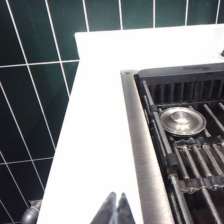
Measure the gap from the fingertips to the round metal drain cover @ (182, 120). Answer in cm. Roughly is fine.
Approx. 29 cm
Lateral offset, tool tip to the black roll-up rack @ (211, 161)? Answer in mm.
113 mm right
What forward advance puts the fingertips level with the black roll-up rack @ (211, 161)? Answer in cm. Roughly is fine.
Approx. 18 cm
